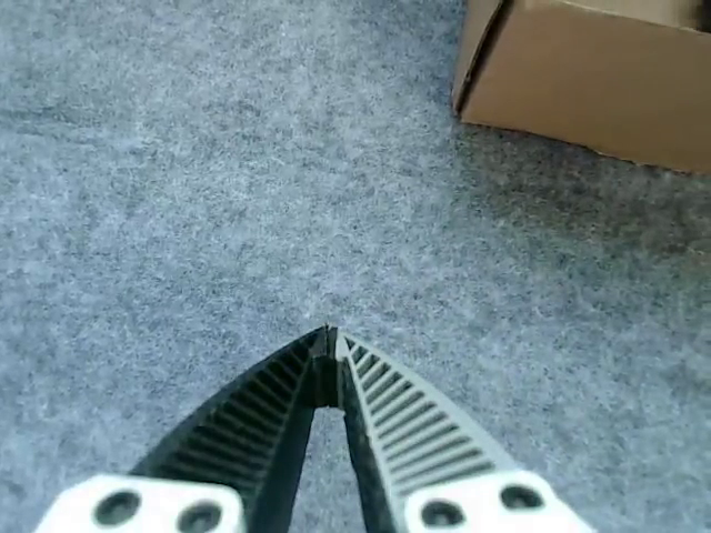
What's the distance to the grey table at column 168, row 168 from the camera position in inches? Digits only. 6.2
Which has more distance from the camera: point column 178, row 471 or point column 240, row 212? point column 240, row 212
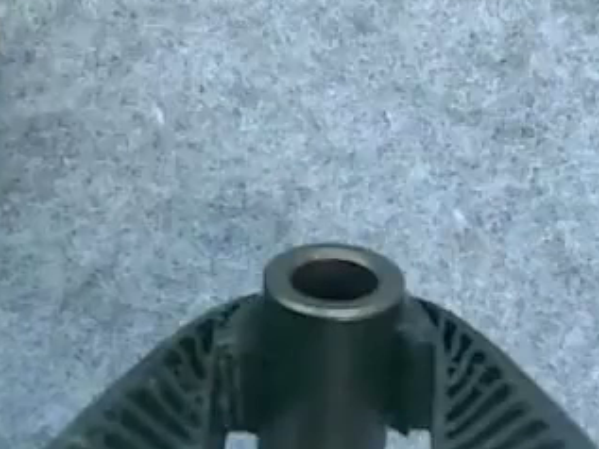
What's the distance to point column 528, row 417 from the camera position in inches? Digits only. 3.9
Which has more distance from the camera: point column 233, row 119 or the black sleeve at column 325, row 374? point column 233, row 119
